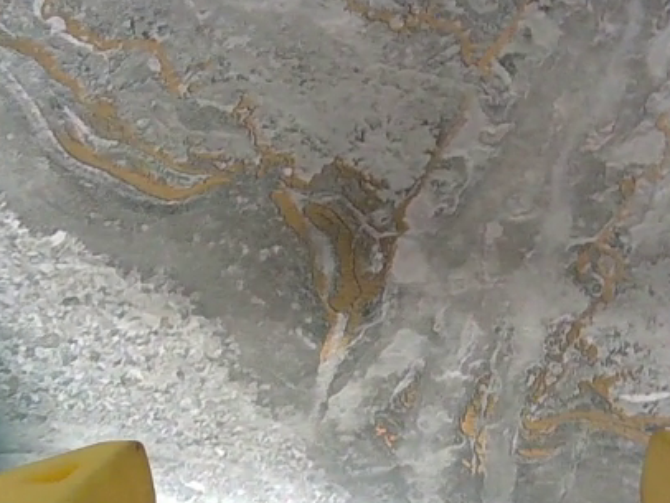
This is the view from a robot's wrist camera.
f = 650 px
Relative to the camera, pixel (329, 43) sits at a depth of 4.8 in.
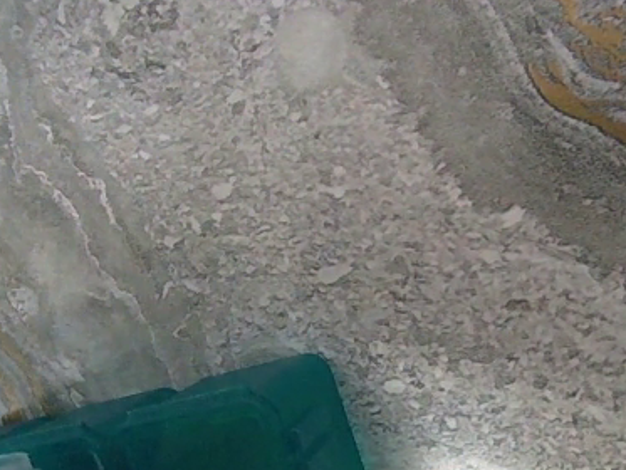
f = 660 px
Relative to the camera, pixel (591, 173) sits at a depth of 3.4 in.
